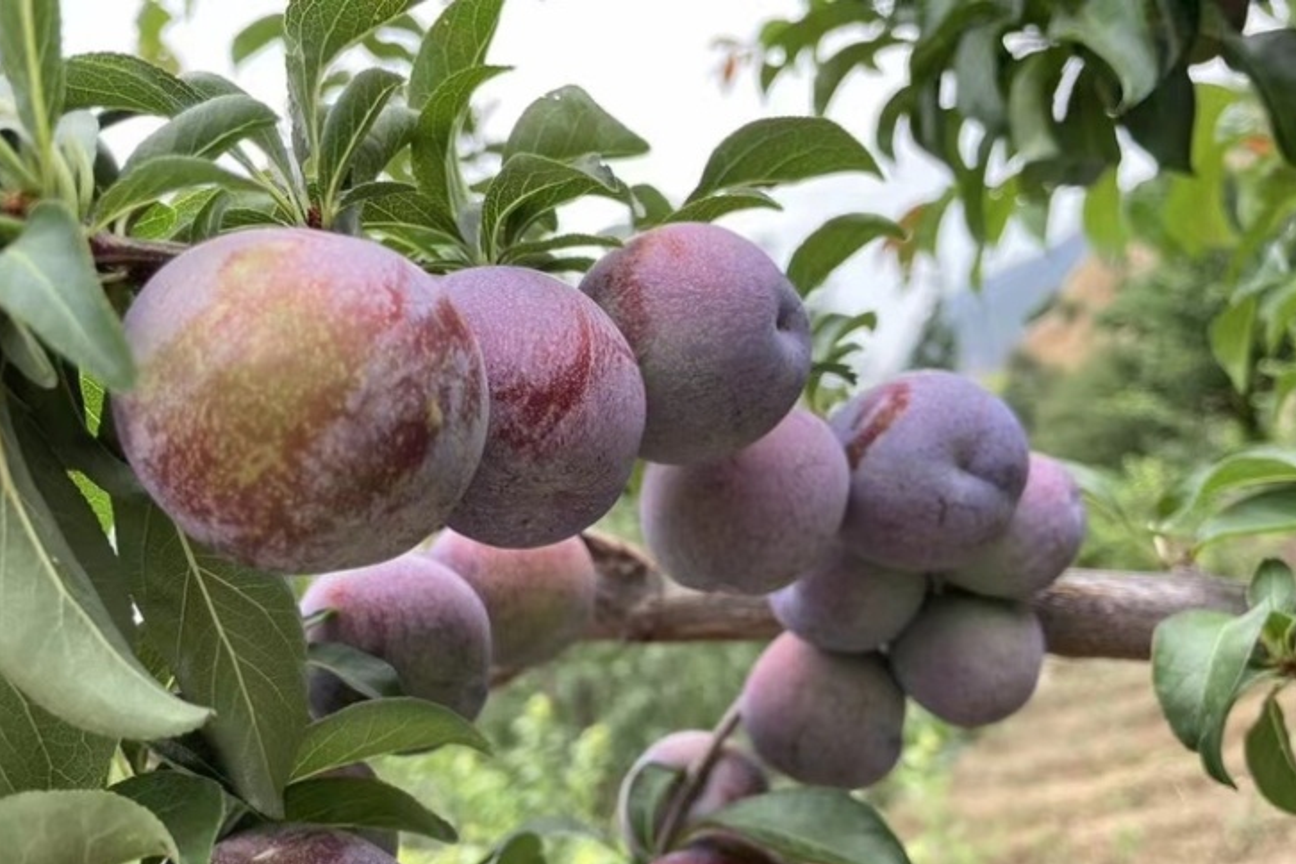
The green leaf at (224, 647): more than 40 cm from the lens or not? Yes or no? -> No.
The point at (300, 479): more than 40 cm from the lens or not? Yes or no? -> No.
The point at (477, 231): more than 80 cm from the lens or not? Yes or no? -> No.
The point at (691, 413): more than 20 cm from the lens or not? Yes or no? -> Yes.
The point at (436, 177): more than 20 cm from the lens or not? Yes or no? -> Yes.
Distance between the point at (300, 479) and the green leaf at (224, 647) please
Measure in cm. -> 5.0 cm.
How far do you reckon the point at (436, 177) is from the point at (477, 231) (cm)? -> 1.3 cm.
